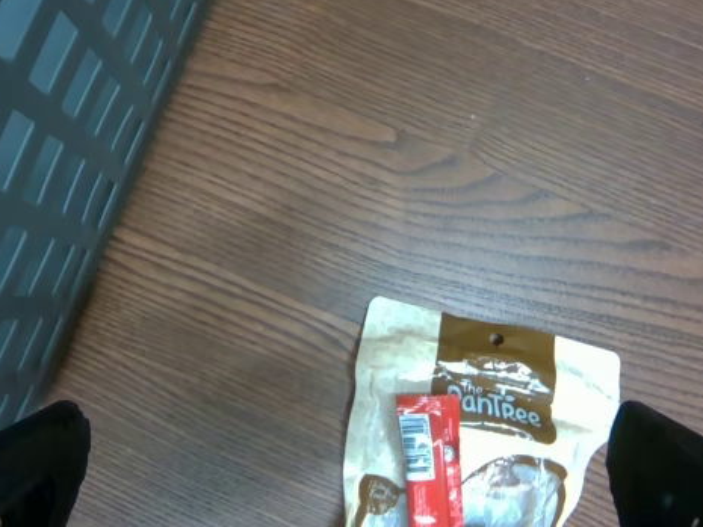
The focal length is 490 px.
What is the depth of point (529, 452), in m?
0.263
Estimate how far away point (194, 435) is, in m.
0.285
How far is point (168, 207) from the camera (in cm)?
30.0
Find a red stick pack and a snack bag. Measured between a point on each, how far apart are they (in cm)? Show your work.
Red stick pack: pixel (427, 412), depth: about 26.0 cm
Snack bag: pixel (531, 381), depth: about 27.7 cm
Difference in the image plane: about 6.3 cm
Depth difference = 27.7 - 26.0 = 1.7 cm
Total distance = sqrt(difference in the image plane^2 + depth difference^2) = sqrt(6.3^2 + 1.7^2) = 6.5 cm
